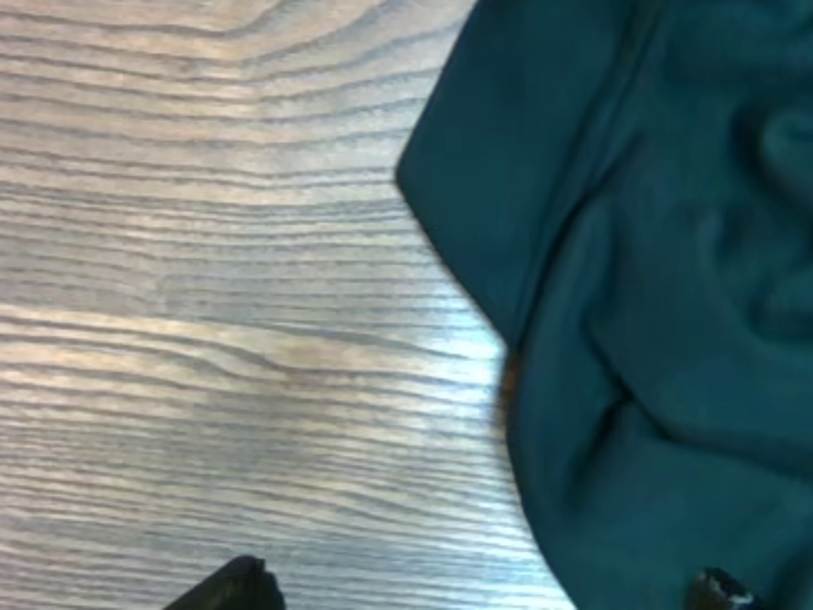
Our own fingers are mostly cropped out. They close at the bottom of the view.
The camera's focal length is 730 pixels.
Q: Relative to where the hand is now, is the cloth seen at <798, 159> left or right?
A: right
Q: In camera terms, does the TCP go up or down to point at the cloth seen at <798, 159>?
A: up
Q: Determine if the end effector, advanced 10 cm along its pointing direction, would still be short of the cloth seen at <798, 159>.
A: yep
